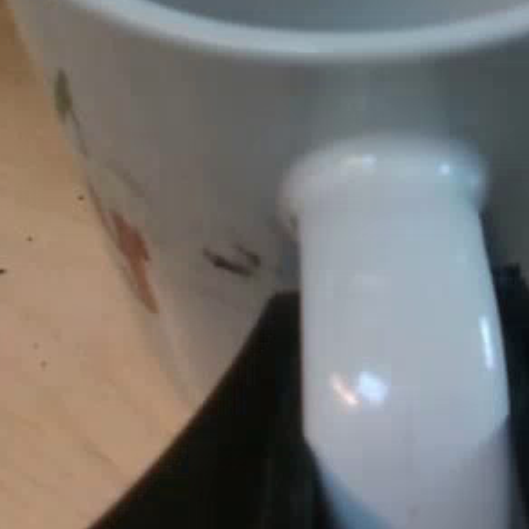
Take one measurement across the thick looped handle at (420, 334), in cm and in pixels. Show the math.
Physical span ≈ 1.6 cm
Opposite edges: (303, 345), (498, 328)
Apparent span = √((498 − 303)² + (345 − 328)²) = 196 px
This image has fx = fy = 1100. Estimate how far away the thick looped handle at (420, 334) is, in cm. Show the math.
Depth = focal length × physical span / apparent span = 1100 × 1.6 / 196 = 9.0 cm
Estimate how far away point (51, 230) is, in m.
0.301
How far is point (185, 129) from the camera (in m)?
0.108
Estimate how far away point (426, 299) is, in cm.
9.1
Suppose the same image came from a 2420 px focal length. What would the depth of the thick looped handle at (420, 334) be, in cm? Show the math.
Depth = focal length × physical span / apparent span = 2420 × 1.6 / 196 = 19.8 cm
